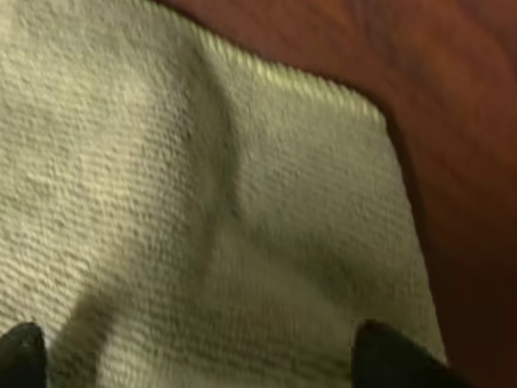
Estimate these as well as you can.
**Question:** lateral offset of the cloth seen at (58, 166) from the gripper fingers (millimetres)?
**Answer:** Left: 33 millimeters.

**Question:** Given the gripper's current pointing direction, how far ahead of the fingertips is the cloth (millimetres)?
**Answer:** About 43 millimeters.

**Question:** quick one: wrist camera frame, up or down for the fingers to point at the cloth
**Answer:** Up.

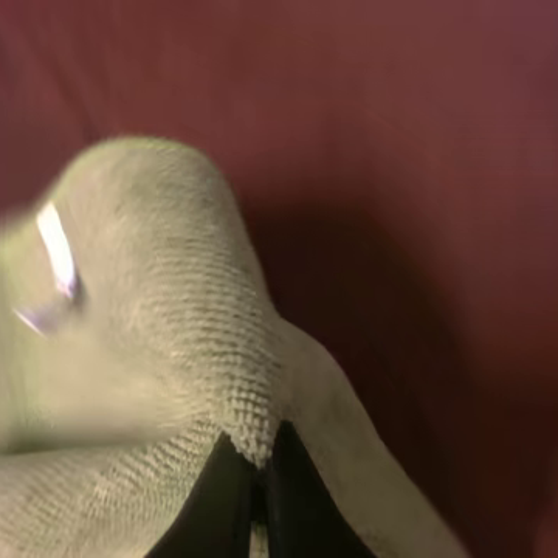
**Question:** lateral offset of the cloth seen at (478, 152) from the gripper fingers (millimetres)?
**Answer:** Right: 87 millimeters.

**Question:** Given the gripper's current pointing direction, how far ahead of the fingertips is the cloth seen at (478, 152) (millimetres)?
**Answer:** About 125 millimeters.

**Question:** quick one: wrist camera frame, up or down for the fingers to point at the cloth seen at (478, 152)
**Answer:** Up.

